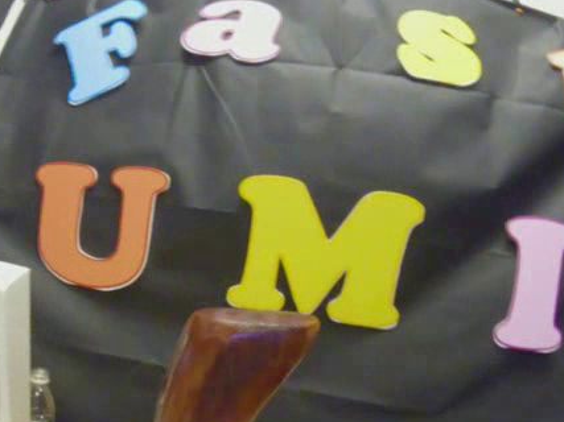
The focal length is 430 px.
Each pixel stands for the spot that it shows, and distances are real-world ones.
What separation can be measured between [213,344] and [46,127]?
0.993 metres

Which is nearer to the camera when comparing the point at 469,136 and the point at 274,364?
the point at 274,364

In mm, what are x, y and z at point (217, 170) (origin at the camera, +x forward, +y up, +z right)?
(856, 95, -128)

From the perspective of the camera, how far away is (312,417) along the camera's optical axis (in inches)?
28.70

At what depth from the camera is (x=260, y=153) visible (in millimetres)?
866

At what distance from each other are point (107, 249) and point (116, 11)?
2.350 ft

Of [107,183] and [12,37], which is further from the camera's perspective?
[12,37]

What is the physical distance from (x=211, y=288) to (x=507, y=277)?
1.977 ft

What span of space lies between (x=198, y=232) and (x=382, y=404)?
52.7 cm

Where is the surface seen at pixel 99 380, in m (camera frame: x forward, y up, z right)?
(0.744, -0.393, -0.368)

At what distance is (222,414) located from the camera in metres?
0.077

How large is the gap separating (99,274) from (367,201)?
1.842 ft

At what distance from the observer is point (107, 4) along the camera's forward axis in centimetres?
98.0

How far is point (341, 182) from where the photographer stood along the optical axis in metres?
0.841

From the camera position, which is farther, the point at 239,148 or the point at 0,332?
the point at 239,148

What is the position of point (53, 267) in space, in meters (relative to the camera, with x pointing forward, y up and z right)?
(0.779, -0.121, -0.472)

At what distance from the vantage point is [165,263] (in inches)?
31.77

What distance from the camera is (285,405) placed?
0.741 m

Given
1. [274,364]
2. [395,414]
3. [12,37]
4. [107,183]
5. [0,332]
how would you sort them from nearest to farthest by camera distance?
[274,364], [0,332], [395,414], [107,183], [12,37]

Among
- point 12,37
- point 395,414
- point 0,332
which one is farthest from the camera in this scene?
point 12,37

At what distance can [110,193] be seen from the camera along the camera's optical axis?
821 mm

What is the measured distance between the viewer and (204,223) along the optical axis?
825 mm

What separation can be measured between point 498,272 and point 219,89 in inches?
28.43
